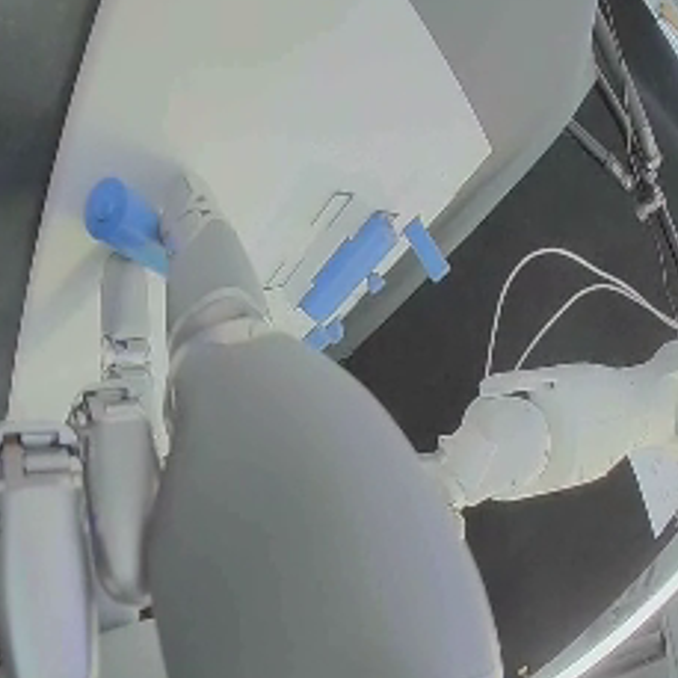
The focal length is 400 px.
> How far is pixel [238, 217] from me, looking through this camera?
Approximately 6.0 in.
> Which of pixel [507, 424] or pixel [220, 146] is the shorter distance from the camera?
Pixel [220, 146].
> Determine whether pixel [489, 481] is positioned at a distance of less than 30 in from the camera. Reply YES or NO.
YES.
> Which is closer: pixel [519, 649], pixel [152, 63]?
Pixel [152, 63].
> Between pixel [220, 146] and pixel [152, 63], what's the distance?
Approximately 1.5 in.
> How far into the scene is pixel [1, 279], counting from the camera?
Approximately 3.3 in.
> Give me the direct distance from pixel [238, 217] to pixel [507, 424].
Approximately 13.7 in.
